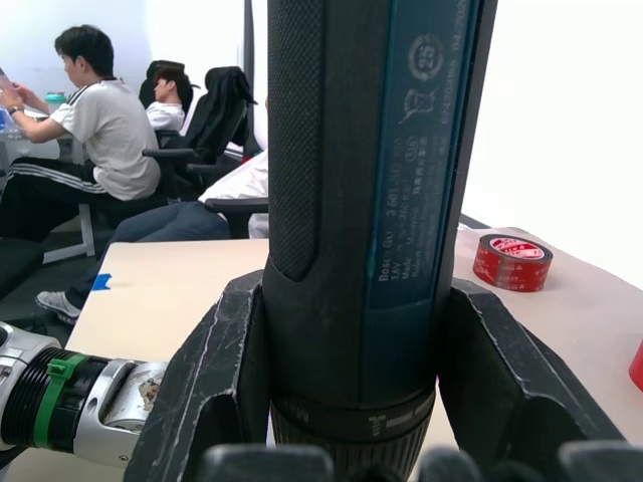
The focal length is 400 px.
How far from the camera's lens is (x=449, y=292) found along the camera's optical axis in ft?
0.24

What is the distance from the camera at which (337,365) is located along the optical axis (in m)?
0.07

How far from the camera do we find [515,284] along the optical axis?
553 mm

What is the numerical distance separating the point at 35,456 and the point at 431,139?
345mm

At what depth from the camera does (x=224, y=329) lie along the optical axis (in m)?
0.07

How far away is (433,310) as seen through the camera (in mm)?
70

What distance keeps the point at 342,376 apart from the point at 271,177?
0.04 m

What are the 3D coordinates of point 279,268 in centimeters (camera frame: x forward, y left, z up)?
(6.8, 0.7, -0.5)

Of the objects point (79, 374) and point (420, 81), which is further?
point (79, 374)

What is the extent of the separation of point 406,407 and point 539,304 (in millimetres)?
533

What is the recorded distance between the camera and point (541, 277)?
55.7 centimetres

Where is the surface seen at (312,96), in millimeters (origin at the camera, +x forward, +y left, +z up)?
(56, 1, 20)

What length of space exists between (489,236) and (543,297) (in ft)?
0.40

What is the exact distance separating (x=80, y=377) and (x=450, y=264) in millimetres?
247

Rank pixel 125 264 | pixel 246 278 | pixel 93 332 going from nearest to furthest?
pixel 246 278 < pixel 93 332 < pixel 125 264

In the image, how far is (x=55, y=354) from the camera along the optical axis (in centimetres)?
24.2

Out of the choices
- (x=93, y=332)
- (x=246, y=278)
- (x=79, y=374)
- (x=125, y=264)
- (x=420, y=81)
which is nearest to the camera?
(x=420, y=81)

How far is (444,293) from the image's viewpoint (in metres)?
0.07

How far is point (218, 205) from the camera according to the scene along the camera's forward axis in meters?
1.17

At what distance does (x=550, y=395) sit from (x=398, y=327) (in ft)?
0.08

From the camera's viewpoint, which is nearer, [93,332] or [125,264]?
[93,332]

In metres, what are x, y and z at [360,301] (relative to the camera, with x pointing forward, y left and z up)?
(0.062, -0.006, -0.010)

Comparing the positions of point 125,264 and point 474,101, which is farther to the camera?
point 125,264
